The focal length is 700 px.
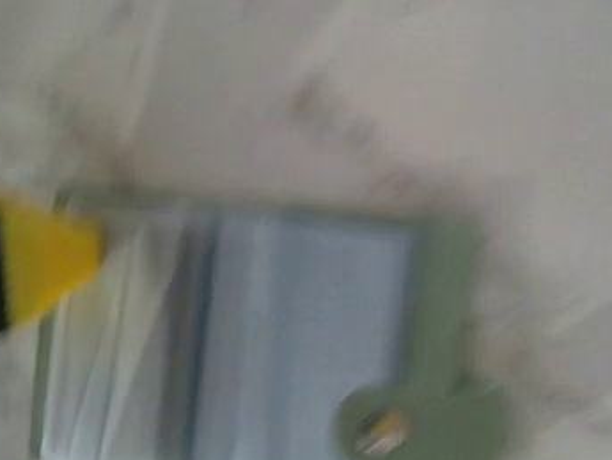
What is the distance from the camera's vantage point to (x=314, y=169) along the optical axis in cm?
20.8

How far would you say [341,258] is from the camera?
200 mm

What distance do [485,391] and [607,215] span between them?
5.3 cm

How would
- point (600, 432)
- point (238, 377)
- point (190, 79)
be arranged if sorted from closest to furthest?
1. point (600, 432)
2. point (238, 377)
3. point (190, 79)

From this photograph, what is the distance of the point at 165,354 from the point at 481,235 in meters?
0.109

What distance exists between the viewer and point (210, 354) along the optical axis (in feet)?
0.708

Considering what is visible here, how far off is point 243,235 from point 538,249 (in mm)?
86

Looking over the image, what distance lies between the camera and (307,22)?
0.210 m

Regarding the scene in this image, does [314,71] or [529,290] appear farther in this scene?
[314,71]

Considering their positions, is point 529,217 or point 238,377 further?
point 238,377

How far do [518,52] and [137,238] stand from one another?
13.3 cm

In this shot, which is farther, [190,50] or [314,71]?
[190,50]

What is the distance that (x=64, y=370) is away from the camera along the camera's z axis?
0.842ft

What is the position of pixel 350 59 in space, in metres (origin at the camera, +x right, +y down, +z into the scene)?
(0.013, -0.049, 0.203)

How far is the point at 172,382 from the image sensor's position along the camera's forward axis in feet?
0.735

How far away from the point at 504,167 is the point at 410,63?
39mm

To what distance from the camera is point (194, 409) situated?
0.219 meters

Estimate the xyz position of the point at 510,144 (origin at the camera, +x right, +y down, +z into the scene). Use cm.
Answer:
(5.2, -2.2, 18.0)

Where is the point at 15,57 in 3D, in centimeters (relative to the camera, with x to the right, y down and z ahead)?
(-11.6, -6.8, 27.6)

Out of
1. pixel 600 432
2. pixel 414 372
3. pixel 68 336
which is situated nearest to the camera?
pixel 600 432

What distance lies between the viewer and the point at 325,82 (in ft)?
0.678

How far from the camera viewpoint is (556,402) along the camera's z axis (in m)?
0.173

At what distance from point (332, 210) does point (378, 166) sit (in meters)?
0.019
